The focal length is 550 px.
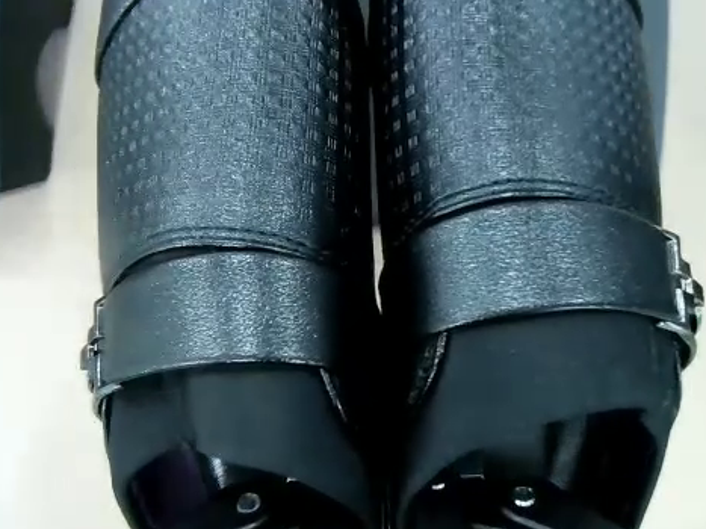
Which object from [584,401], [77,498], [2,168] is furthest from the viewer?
[77,498]

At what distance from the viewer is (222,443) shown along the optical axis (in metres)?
0.10

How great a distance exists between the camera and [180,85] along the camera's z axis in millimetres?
112

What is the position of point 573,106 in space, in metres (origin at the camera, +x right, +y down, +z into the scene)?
(0.047, -0.034, 0.108)

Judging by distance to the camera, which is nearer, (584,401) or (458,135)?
(584,401)

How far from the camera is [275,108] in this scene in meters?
0.11

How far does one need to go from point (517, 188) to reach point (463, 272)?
0.02m

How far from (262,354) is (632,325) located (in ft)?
0.23

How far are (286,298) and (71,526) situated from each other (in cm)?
37.3

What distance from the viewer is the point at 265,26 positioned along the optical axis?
4.54 inches

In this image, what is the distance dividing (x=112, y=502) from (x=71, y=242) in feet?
0.62

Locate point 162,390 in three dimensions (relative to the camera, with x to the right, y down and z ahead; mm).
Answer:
(-38, 25, 102)

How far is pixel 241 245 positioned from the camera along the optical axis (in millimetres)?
106

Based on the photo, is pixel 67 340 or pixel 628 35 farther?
pixel 67 340

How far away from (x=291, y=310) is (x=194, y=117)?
47 millimetres

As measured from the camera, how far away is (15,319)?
1.157ft

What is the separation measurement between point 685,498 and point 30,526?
505 mm

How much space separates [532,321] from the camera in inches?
3.80

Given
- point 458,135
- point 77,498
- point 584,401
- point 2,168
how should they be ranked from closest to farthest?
point 584,401, point 458,135, point 2,168, point 77,498

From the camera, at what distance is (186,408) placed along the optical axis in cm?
9.8

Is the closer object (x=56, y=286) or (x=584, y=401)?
(x=584, y=401)

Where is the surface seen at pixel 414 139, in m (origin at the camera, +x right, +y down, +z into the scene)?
(0.014, -0.028, 0.119)

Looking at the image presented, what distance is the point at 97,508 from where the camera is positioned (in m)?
0.35
